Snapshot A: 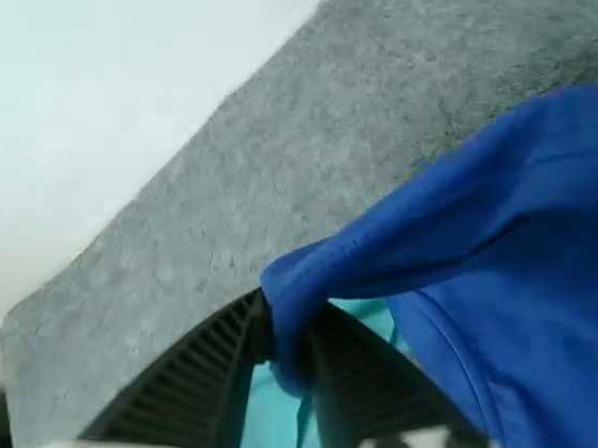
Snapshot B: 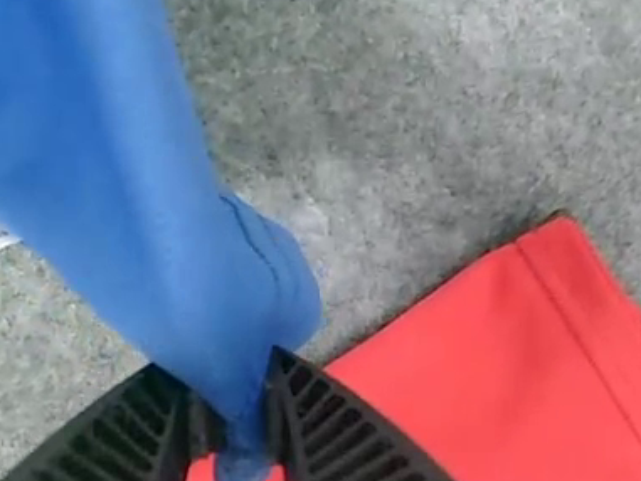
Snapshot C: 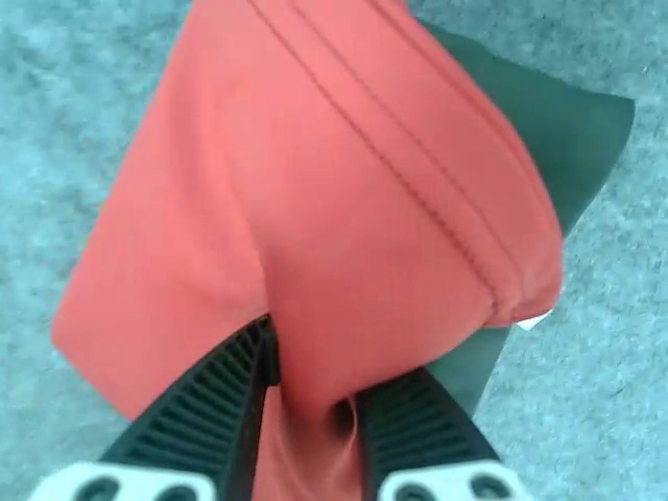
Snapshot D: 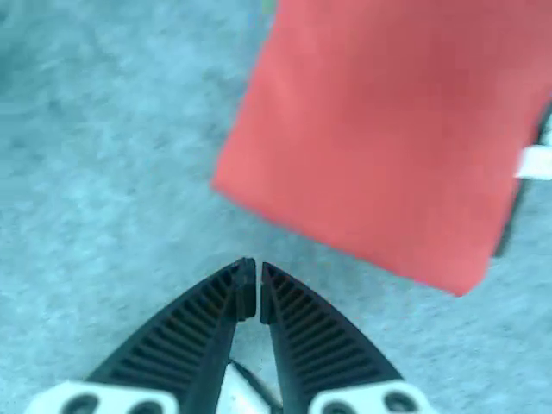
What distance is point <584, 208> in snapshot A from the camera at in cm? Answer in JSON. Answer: {"estimate_cm": 21.0}
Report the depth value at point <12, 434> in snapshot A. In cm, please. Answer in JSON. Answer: {"estimate_cm": 49.3}
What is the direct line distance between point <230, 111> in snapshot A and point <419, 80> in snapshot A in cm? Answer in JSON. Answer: {"estimate_cm": 16.8}
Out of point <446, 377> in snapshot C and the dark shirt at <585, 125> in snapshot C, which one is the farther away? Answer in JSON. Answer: {"estimate": "point <446, 377> in snapshot C"}
